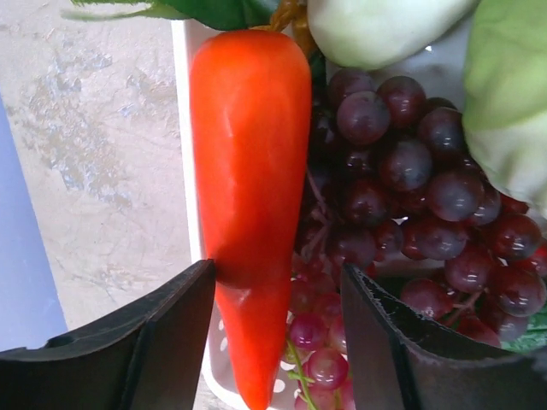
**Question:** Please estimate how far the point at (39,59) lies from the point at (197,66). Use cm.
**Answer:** 24.1 centimeters

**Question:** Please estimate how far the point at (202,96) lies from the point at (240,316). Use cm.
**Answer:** 8.4 centimeters

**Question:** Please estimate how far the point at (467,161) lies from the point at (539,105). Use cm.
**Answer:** 4.5 centimeters

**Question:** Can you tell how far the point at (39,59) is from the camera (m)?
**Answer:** 0.286 meters

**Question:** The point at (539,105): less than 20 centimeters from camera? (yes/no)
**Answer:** Yes

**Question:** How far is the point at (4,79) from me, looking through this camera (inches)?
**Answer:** 12.2 inches

